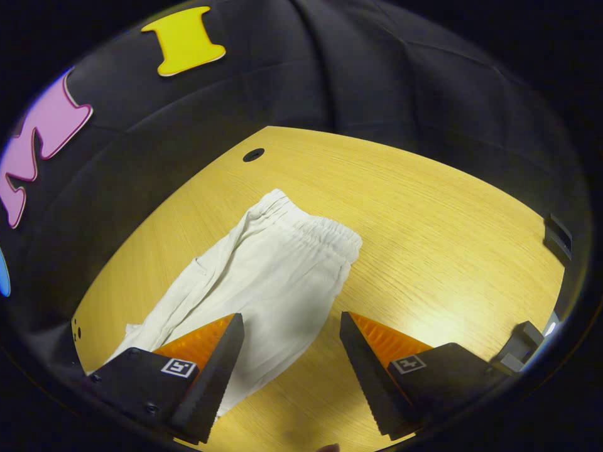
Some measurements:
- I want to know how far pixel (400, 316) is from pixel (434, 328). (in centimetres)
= 3.6
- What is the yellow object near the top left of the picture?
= It is a yellow cut-out shaped like the capital letter I.
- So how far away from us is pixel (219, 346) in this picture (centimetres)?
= 8.7
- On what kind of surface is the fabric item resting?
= A light wood-grain tabletop
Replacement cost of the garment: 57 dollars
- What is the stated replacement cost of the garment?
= The stated replacement cost of the garment is 57 dollars.
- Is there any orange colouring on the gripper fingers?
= Yes, the gripper fingers have orange parts.
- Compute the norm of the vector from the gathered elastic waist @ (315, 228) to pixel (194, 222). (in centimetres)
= 23.3
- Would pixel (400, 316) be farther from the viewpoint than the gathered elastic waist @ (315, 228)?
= no
